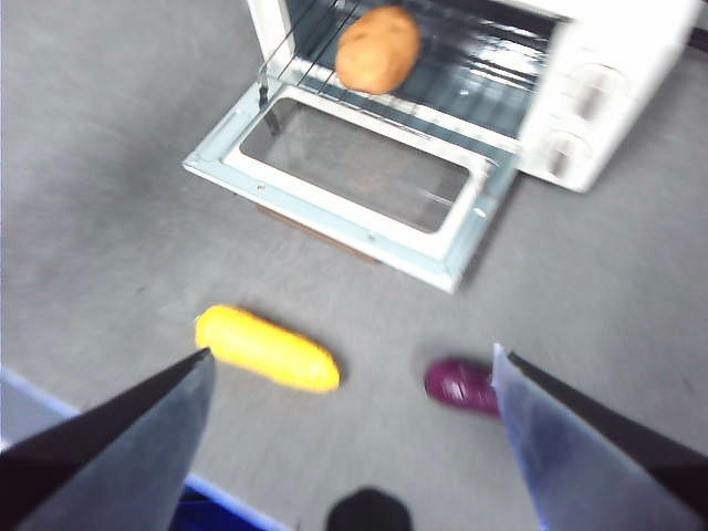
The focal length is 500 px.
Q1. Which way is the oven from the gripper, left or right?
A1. right

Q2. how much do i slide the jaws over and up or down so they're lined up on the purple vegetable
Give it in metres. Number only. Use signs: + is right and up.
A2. 0.075, -0.160

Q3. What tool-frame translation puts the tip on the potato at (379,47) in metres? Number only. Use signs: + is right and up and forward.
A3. 0.015, 0.090, 0.343

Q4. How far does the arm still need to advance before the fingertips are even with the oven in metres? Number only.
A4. 0.434

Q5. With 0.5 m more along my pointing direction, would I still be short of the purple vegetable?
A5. No.

